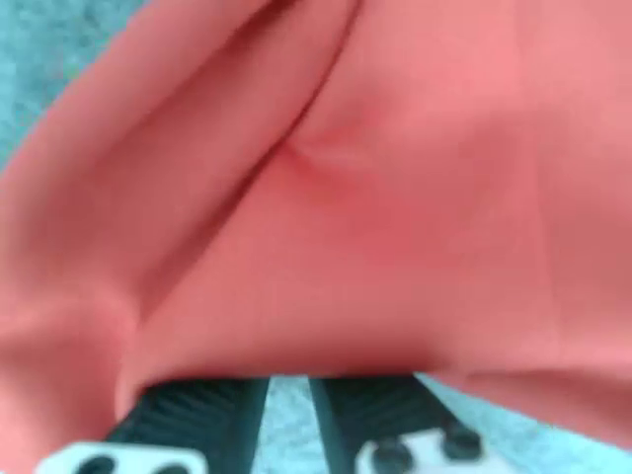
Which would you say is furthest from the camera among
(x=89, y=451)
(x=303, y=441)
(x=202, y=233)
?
(x=303, y=441)

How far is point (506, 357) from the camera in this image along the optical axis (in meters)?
0.11

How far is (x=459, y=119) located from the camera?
0.10m

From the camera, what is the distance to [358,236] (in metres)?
0.10

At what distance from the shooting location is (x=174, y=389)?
0.313 ft

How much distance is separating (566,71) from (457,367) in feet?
0.23

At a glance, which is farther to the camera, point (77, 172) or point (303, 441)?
point (303, 441)

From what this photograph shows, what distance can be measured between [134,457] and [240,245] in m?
0.04

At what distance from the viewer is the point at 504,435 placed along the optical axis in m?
0.15

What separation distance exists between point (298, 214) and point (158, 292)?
3.8cm

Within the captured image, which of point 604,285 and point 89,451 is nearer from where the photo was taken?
point 89,451

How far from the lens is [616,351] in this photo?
0.11 metres

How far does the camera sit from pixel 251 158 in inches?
3.79

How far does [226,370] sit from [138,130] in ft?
0.18

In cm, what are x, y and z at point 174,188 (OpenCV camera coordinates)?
(-2.8, -1.0, 9.6)

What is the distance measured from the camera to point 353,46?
0.293 feet

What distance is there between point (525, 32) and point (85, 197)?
0.10 m

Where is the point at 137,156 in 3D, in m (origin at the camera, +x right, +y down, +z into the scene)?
(-0.034, -0.016, 0.092)

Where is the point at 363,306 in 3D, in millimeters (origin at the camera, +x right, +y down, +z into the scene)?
(13, 17, 102)

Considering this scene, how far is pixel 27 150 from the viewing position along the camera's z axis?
8.6cm

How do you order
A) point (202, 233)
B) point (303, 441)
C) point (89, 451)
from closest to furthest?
point (89, 451) < point (202, 233) < point (303, 441)

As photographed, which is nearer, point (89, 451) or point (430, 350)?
point (89, 451)

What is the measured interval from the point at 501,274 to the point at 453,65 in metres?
0.05
